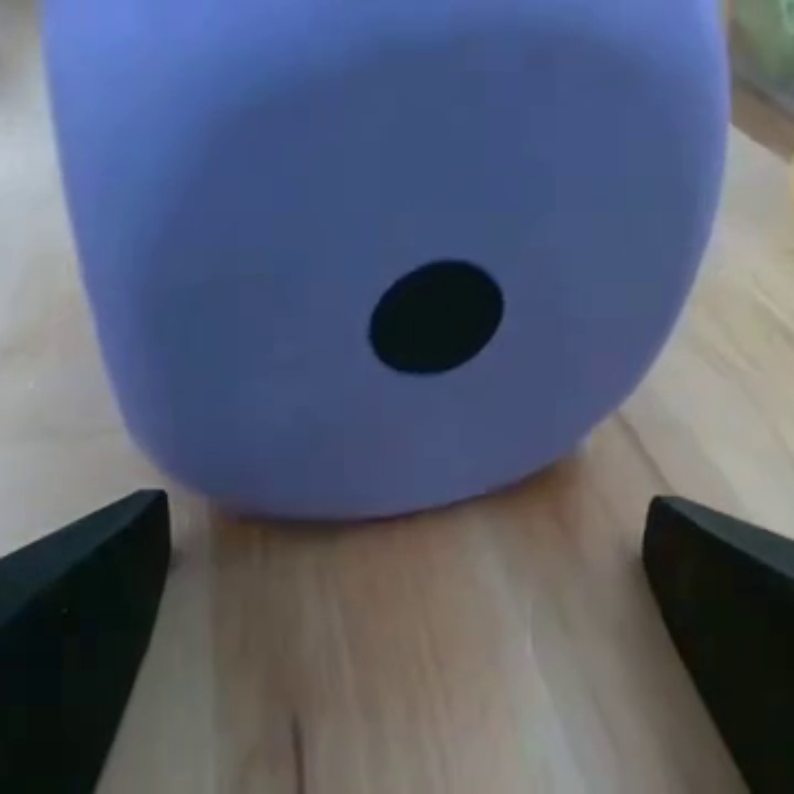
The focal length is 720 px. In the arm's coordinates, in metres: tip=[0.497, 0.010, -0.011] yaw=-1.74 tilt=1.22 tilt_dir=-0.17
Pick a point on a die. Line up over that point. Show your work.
Die: at (389, 243)
Where the gripper would land: (414, 520)
Error right in the image ~ -0.005 m
Error up in the image ~ -0.005 m, ignoring height (the point only appears above the landing spot because of the viewpoint)
Image right, in the arm's axes = (cos(yaw), sin(yaw)) = (cos(-1.74), sin(-1.74)) = (-0.168, -0.986)
Image up, in the arm's axes = (-sin(yaw), cos(yaw)) = (0.986, -0.168)
Move = error right * image right + error up * image up = -0.005 * (-0.168, -0.986) + (-0.005) * (0.986, -0.168) = (-0.004, 0.006) m
New position = tip + move = (0.497, 0.010) + (-0.004, 0.006) = (0.493, 0.016) m
Length of the move = sqrt((-0.004)**2 + 0.006**2) = 0.007 m
Lined up before moving (within 0.02 m)? 0.007 < 0.02, so yes
